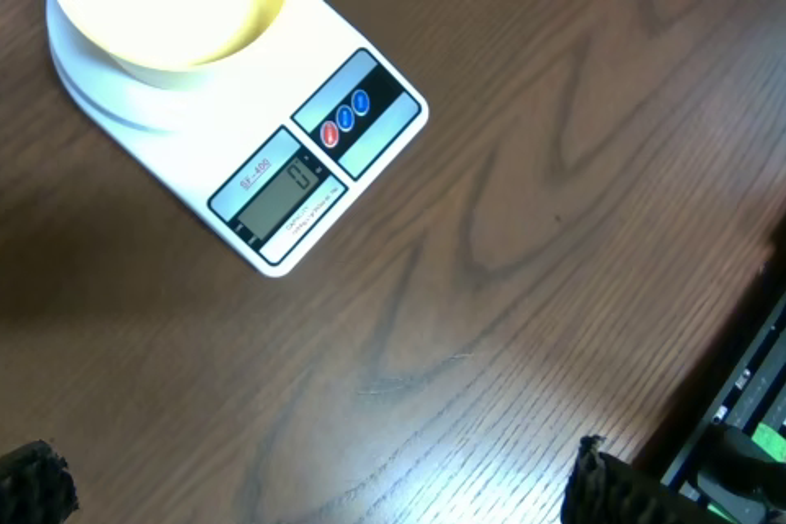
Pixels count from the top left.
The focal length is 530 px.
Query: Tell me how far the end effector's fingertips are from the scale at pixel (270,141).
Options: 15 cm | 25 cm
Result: 25 cm
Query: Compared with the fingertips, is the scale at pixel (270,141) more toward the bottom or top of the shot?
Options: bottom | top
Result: top
